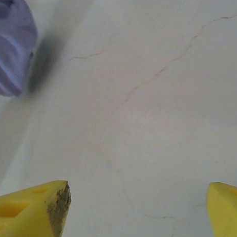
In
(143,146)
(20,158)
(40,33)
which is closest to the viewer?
(143,146)

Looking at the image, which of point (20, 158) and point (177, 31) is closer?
point (177, 31)

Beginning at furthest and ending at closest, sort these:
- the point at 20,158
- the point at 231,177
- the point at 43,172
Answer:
the point at 20,158 > the point at 43,172 > the point at 231,177

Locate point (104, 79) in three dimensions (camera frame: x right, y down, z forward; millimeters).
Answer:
(-21, -61, 317)

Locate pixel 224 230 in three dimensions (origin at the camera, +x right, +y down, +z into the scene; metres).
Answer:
(0.041, 0.044, 0.074)

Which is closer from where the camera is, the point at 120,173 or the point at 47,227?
the point at 47,227

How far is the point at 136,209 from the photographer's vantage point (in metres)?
0.232

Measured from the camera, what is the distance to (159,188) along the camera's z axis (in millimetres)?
224

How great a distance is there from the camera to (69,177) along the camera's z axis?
0.300 metres

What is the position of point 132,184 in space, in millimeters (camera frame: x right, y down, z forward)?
(18, 79, 243)

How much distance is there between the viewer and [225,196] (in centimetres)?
7.3

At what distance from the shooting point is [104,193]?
0.856 feet

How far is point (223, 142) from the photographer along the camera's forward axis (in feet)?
0.656

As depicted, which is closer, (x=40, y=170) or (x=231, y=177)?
(x=231, y=177)

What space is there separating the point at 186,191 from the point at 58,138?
0.218 metres

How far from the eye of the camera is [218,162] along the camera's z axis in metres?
0.197

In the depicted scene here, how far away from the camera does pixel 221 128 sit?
0.204 m

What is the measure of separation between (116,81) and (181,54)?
0.101 meters

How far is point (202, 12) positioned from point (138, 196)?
0.816ft

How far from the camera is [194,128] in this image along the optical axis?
0.220 m

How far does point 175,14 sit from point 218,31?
71 mm

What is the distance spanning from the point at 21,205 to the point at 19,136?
35.5cm

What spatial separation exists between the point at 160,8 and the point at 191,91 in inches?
5.83
